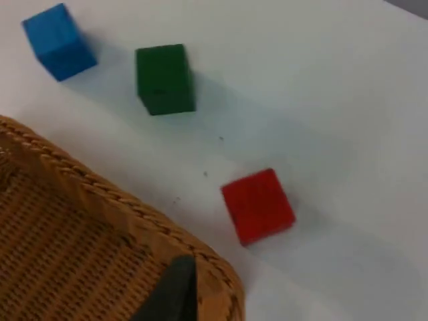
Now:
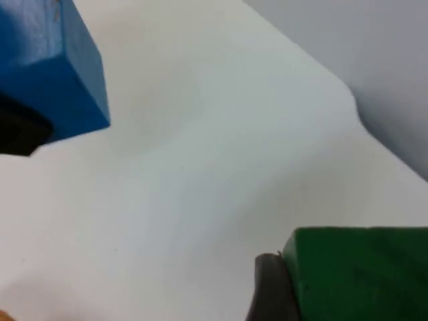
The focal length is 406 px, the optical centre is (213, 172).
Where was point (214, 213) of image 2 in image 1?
[146, 37]
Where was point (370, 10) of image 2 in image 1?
out of view
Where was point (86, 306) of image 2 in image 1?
[67, 122]
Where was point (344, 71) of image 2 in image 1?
out of view
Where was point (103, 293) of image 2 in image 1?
[77, 110]
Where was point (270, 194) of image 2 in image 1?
[188, 12]
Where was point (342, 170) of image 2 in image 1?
out of view
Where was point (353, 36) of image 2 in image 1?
out of view
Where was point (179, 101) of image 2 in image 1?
out of view
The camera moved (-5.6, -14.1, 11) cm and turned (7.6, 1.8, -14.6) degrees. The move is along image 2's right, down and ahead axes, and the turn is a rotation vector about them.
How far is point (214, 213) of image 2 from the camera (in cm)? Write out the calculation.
Same point in image 1: (146, 37)
Lens distortion: small
Without the rotation = (146, 37) rotated by (-7.6, -1.8, 14.6) degrees = (164, 80)
Parallax in y = 80 - 213 = -133 px
Pixels from centre = 80 - 172 = -92 px
Depth = (focal length × move down - pixels from centre × move ahead) / parallax = (406 × (-14.1) - (-92) × 11) / (-133) = (-5724.6 - (-1012)) / (-133) = -4712.6 / (-133) = 35.4 cm
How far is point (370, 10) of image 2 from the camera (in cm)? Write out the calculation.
Same point in image 1: out of view, so can't triangulate
Depth ≈ 35.3 cm
